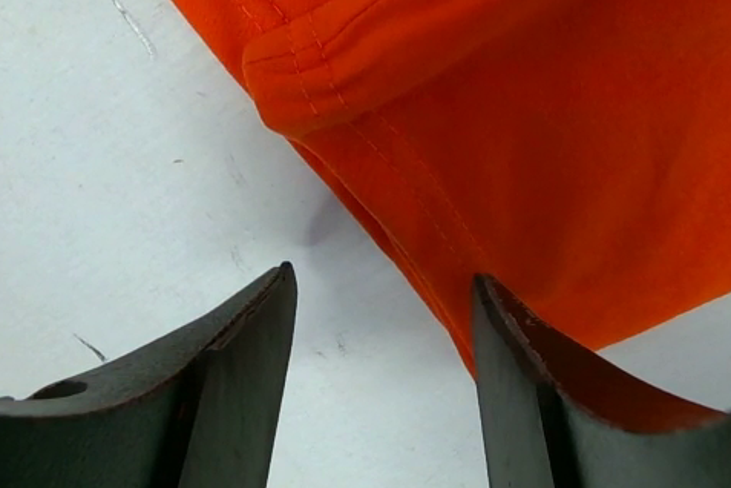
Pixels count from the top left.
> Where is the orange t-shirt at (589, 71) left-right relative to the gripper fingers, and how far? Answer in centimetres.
right 4.5 cm
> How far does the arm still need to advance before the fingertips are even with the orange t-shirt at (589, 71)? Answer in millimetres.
26 mm
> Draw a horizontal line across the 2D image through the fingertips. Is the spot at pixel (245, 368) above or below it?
below
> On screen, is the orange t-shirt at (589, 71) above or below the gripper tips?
above
